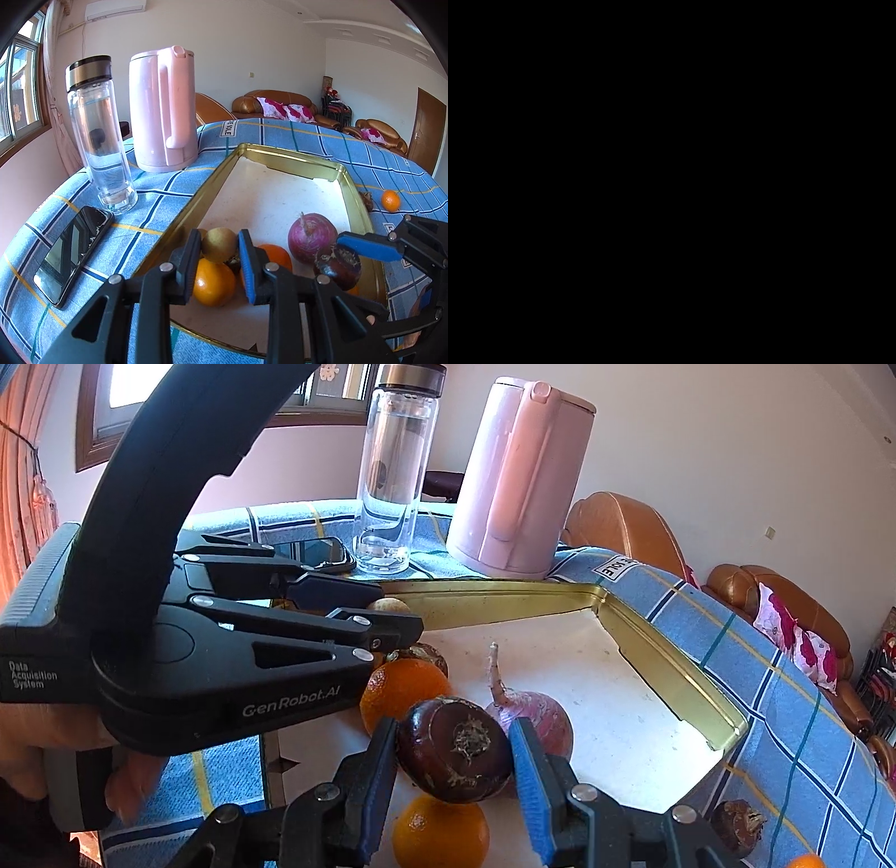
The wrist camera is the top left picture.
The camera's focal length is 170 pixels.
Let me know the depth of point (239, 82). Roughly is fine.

~234 centimeters

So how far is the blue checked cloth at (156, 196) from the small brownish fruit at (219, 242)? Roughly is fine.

~17 centimeters

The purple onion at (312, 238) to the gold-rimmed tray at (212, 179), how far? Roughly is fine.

~13 centimeters

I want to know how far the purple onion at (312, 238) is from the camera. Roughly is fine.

~13 centimeters

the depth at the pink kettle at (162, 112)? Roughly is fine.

~24 centimeters

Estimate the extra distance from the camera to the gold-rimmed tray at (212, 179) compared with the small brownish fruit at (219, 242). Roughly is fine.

~10 centimeters

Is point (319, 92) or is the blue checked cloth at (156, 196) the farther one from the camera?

Point (319, 92)

